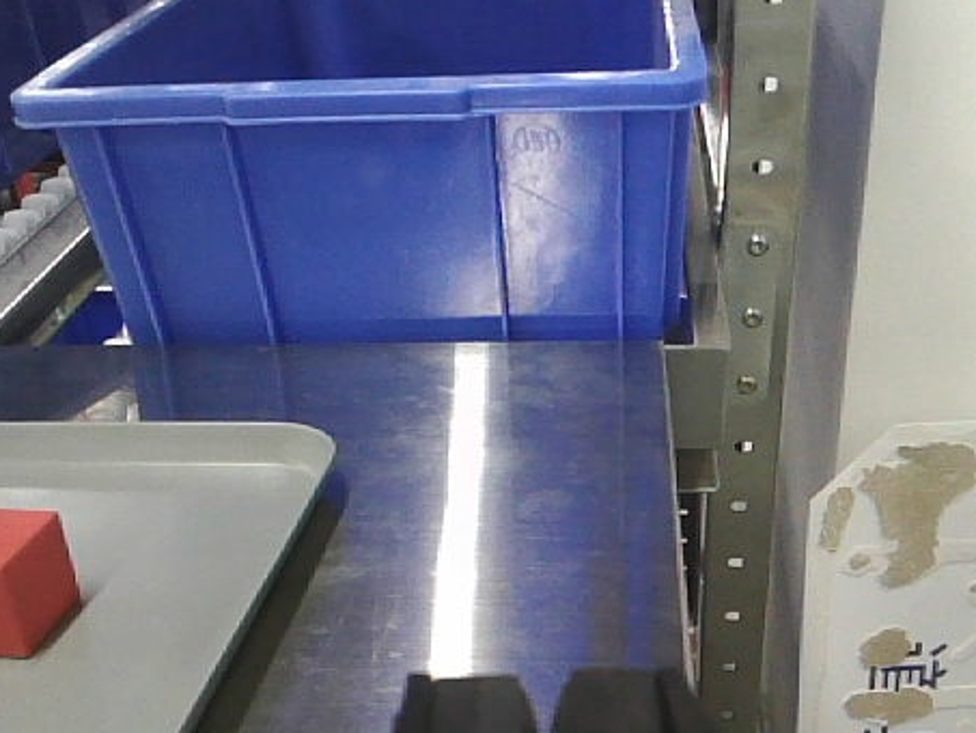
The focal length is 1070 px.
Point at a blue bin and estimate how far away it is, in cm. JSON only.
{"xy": [315, 156], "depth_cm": 54.2}
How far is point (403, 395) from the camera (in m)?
0.560
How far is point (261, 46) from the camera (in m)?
0.823
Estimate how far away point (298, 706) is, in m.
0.326
